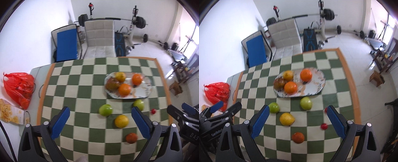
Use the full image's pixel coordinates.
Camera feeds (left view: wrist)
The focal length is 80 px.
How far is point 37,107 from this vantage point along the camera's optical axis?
373 millimetres

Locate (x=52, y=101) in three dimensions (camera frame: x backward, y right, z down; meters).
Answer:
(-0.390, -0.294, 0.102)

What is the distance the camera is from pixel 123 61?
19.29 inches

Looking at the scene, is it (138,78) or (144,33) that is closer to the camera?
(138,78)

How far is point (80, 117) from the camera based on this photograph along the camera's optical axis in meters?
0.348

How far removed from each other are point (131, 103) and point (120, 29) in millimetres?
2018

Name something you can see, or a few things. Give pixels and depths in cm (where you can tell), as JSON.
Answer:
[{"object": "white chair", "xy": [99, 41], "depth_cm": 97.4}, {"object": "lemon", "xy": [121, 121], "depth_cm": 28.3}, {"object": "blue board", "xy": [66, 46], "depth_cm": 83.5}, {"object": "snack box", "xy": [8, 114]}, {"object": "small dark orange fruit", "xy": [131, 138], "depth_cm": 24.8}, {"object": "oval patterned plate", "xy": [146, 89], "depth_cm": 37.5}]

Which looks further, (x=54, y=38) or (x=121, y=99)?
(x=54, y=38)

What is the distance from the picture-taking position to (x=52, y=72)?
489 mm

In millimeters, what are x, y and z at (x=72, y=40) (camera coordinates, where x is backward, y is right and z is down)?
(-811, -363, -573)

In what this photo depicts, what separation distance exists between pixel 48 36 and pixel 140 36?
243.8 centimetres

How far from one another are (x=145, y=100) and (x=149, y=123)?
358 mm

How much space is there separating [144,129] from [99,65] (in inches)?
18.09

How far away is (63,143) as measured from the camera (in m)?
0.280

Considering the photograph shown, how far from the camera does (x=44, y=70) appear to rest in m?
0.509

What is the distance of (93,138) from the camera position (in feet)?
0.973

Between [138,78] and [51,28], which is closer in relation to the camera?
[138,78]

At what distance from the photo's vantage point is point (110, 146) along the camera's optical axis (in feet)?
0.892
